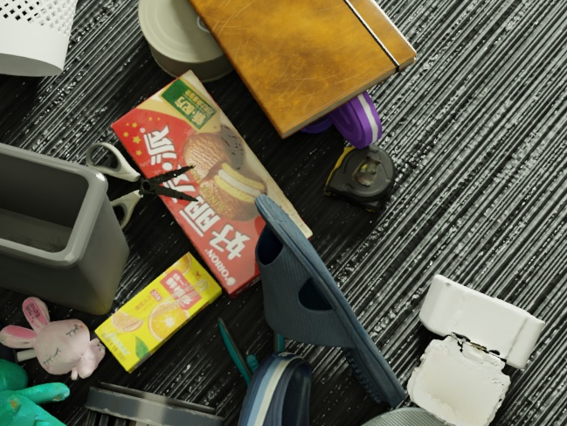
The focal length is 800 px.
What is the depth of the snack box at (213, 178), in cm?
89.9
